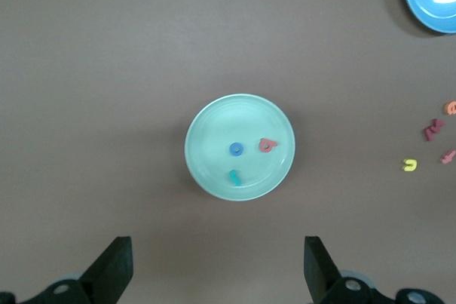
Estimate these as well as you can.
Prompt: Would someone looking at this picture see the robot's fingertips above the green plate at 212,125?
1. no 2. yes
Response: 1. no

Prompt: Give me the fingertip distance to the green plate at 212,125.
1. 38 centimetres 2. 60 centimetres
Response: 1. 38 centimetres

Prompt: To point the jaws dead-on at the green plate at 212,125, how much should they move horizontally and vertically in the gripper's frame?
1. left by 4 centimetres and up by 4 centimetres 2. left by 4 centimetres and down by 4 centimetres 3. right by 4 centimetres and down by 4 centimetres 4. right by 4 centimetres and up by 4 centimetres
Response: 1. left by 4 centimetres and up by 4 centimetres

